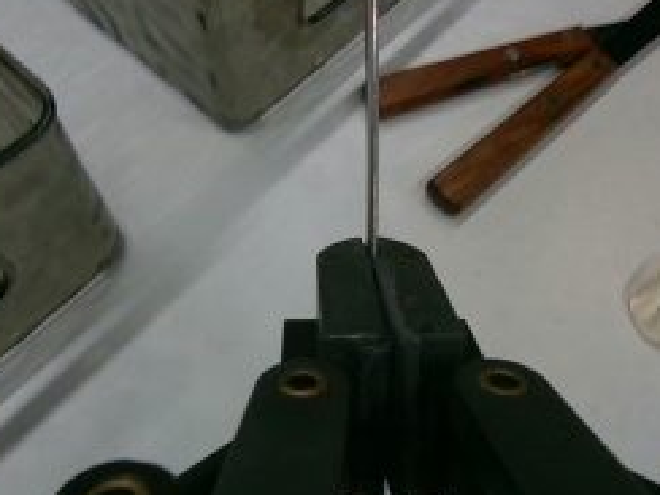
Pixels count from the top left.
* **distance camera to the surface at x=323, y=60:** 235 mm
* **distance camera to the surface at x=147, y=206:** 210 mm
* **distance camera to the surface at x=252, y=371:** 188 mm
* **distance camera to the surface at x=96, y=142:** 220 mm
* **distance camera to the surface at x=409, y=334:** 79 mm
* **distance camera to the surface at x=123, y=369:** 185 mm
